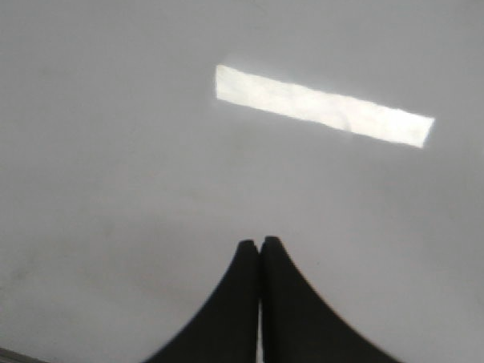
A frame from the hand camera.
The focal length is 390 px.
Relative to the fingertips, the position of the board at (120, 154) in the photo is higher.
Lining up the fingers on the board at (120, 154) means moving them 3 inches to the left and 0 inches up.
